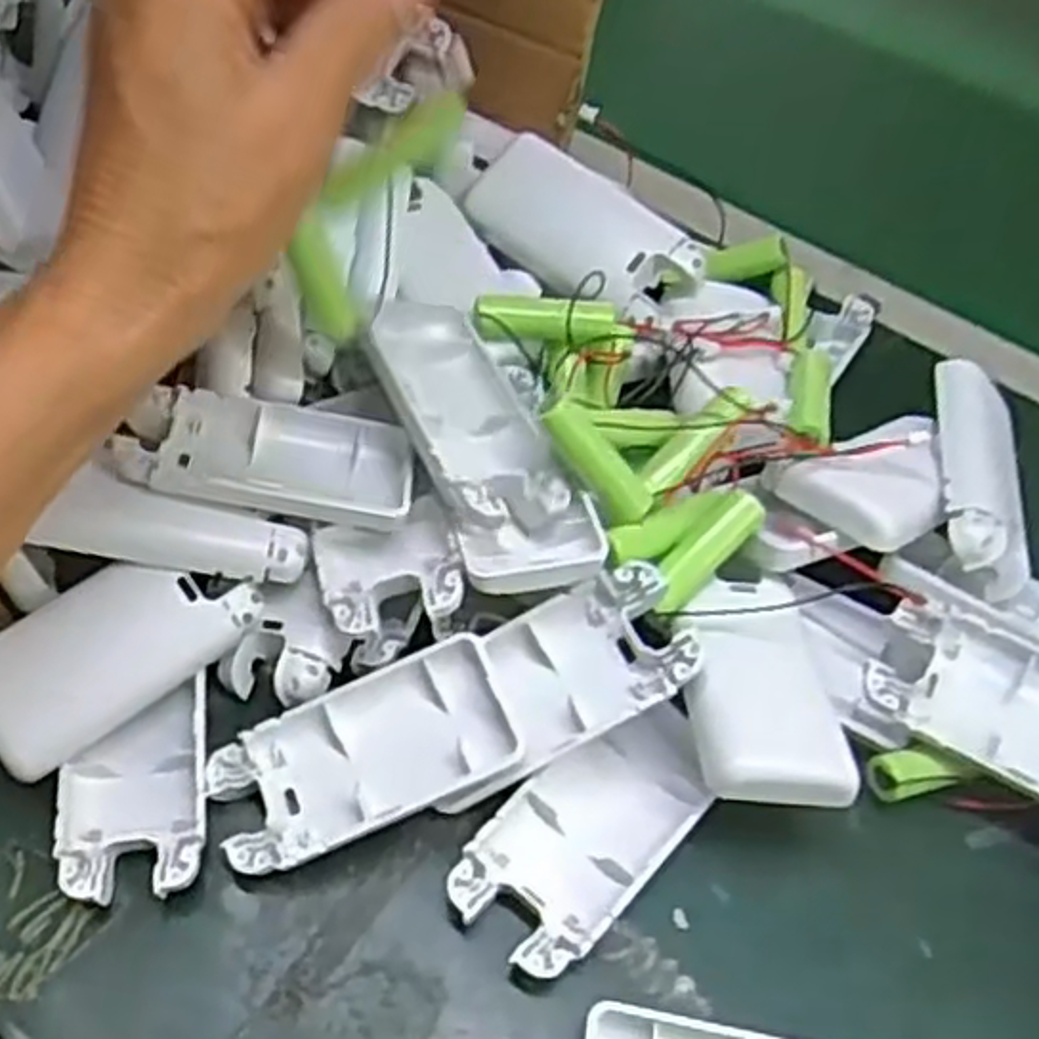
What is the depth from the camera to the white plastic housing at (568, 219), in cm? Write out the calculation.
Edges: (505, 146), (698, 283)
Physical size across the view: about 9.2 cm
Size in the image = sqrt((698 - 505)^2 + (283 - 146)^2) = 237 px
Focal length: about 1210 px
Distance from the camera = focal length * physical size / size in the image = 1210 * 9.2 / 237 = 47.0 cm
